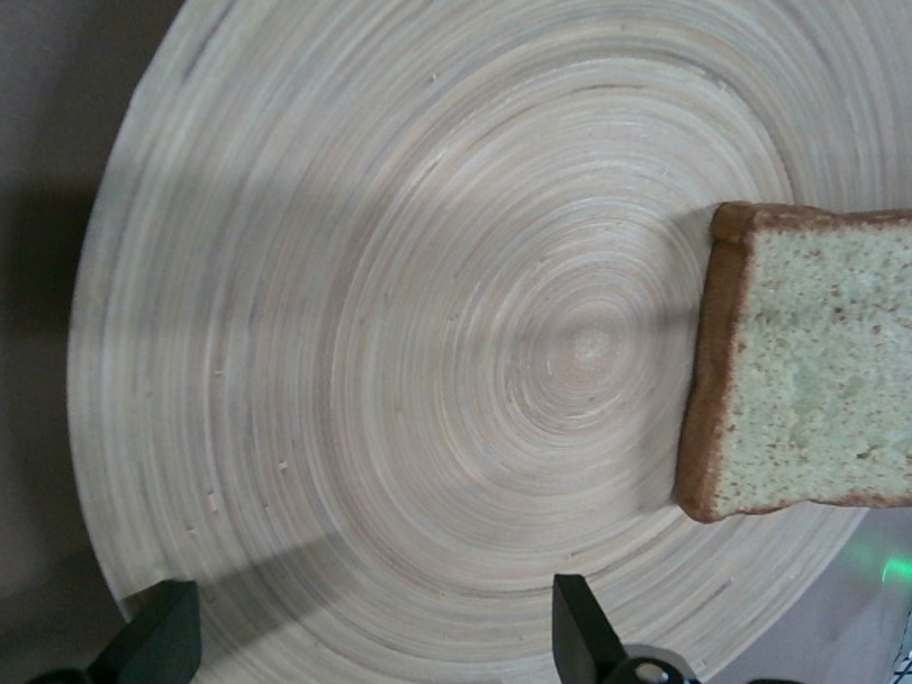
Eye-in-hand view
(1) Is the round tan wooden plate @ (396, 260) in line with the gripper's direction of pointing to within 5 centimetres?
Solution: no
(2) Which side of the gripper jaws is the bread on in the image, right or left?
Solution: right
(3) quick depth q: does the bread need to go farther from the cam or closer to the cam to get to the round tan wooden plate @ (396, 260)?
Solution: closer
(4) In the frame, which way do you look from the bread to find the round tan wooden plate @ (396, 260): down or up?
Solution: up
